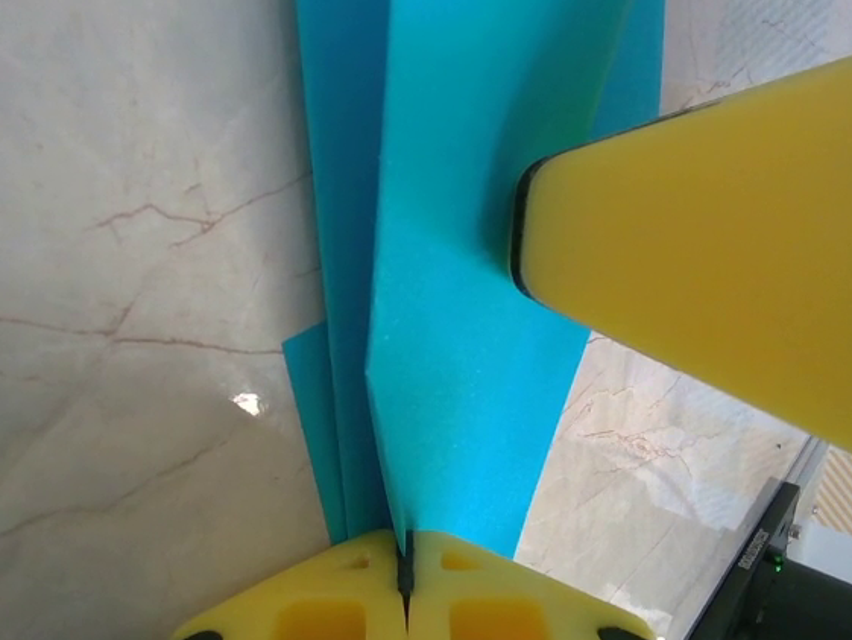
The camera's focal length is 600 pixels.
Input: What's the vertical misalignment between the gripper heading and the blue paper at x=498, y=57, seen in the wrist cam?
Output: The blue paper at x=498, y=57 is 2.8 inches up.
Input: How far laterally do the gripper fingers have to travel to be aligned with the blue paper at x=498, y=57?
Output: 0.5 inches right, roughly.
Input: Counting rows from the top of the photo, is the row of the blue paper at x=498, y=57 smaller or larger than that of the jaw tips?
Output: The row number is smaller for the blue paper at x=498, y=57.
